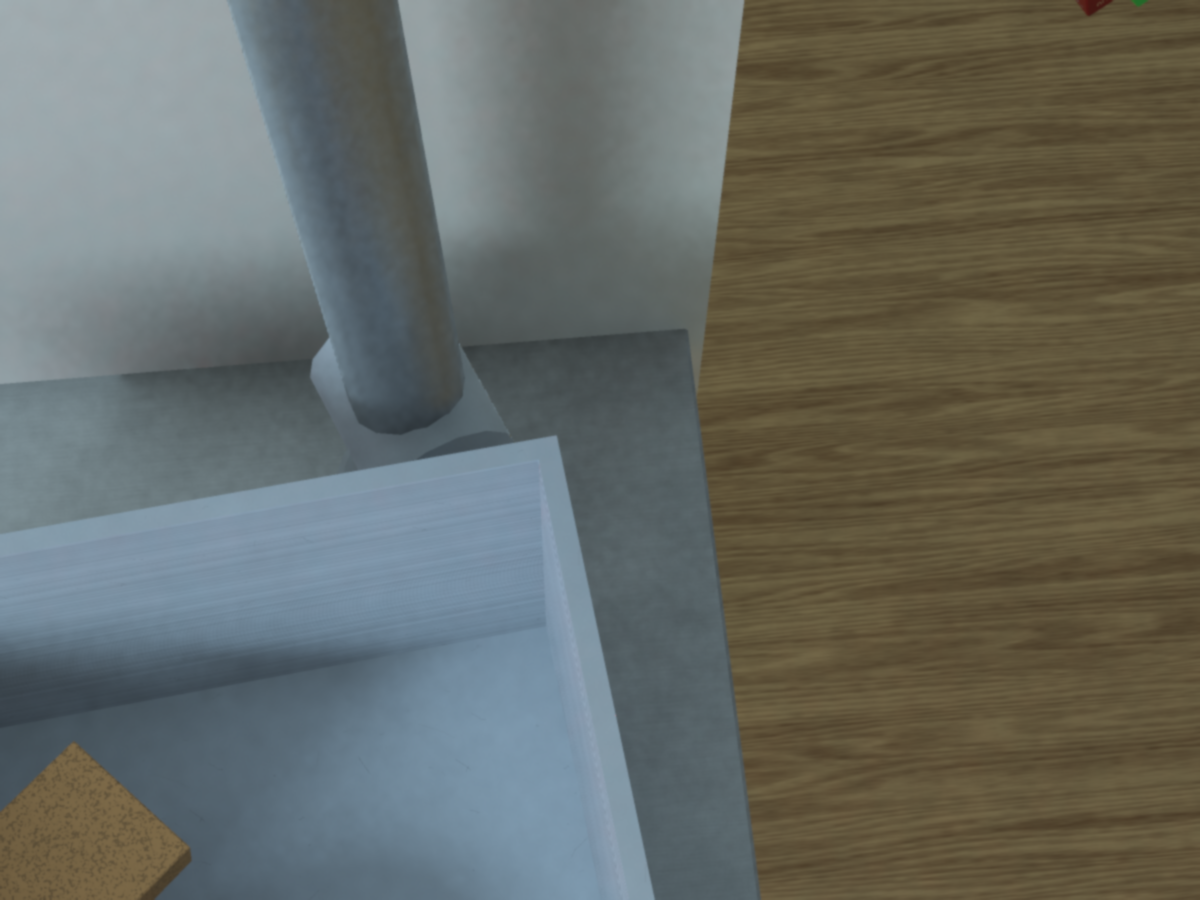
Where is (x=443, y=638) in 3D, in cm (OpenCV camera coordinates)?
(-8.3, 9.9, 106.7)

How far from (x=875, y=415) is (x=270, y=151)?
129.4 cm

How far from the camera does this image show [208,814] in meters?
1.04

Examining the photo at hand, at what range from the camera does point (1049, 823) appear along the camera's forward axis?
1982 millimetres

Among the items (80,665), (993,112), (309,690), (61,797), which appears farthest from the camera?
(993,112)

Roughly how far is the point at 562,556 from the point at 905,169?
1517mm

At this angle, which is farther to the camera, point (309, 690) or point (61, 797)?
point (309, 690)

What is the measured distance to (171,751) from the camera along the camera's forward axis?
105.2 centimetres

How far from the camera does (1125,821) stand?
198.4cm

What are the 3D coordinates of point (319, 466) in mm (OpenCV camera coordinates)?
(-156, 9, 1123)

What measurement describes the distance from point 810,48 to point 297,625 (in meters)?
1.52

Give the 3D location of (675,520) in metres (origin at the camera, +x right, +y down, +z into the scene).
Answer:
(0.041, 0.039, 1.111)

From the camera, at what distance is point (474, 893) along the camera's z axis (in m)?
1.02

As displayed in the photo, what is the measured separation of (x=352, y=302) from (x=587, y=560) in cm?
30.5

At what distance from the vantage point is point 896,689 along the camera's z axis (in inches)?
80.22

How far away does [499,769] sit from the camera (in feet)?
3.44

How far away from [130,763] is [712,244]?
40.8cm

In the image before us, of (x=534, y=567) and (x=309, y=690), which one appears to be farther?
(x=309, y=690)

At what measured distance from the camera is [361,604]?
999 mm

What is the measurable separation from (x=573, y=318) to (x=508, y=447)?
0.26 meters

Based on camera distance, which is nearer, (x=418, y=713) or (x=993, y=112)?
(x=418, y=713)

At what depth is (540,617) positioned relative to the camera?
3.503ft

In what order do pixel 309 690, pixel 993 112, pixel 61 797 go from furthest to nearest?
pixel 993 112
pixel 309 690
pixel 61 797
